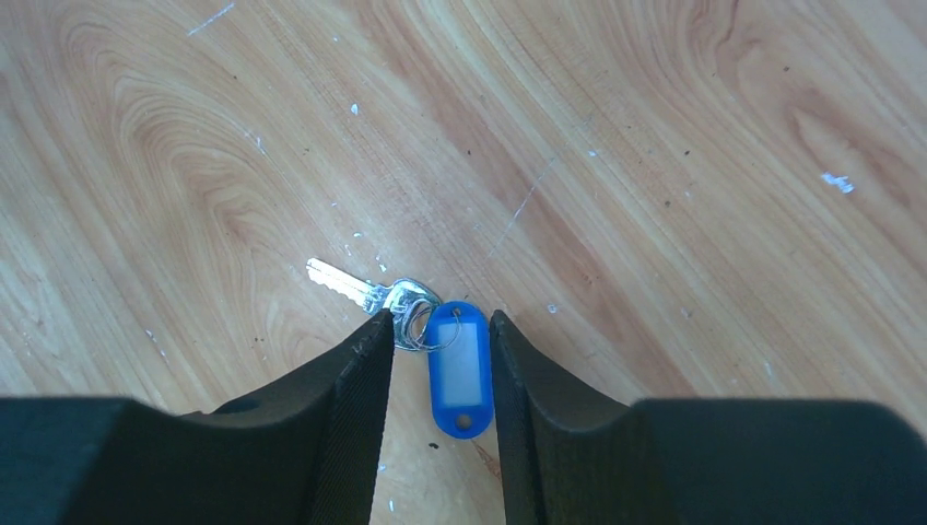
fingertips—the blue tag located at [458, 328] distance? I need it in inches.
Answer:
I estimate 0.7 in.
